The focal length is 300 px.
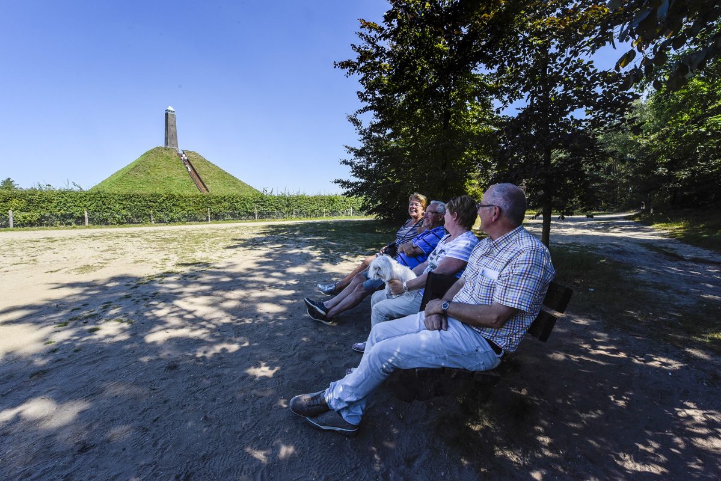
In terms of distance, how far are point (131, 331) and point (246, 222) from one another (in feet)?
78.0

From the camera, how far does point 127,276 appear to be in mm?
6586

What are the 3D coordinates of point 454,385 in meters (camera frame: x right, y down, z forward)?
(0.73, 1.13, 2.32)

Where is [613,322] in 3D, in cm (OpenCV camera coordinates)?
(352, 114, 416)

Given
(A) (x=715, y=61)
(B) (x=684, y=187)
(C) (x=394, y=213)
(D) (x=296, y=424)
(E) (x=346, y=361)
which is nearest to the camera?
(D) (x=296, y=424)

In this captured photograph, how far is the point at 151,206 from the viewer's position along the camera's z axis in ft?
79.5

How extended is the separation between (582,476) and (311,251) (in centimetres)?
838

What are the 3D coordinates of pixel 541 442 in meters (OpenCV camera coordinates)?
(1.29, 1.44, 2.14)

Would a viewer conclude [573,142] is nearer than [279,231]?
Yes

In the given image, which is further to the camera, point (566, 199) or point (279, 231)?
point (279, 231)

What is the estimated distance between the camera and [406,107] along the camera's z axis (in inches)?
399

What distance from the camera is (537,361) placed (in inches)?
125

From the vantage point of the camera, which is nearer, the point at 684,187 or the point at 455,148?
the point at 455,148

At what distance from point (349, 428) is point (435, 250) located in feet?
5.89

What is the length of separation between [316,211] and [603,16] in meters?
31.5

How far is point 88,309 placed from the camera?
461 cm

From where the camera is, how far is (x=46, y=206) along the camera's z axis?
20328 millimetres

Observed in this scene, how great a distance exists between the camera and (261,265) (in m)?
7.66

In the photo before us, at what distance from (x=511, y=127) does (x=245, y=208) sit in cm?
2766

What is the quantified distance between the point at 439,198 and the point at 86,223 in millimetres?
25013

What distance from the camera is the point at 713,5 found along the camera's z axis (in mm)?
2682

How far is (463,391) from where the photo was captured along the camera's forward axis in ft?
8.61

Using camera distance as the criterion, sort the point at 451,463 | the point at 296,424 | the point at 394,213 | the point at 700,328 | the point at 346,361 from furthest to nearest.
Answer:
the point at 394,213 → the point at 700,328 → the point at 346,361 → the point at 296,424 → the point at 451,463
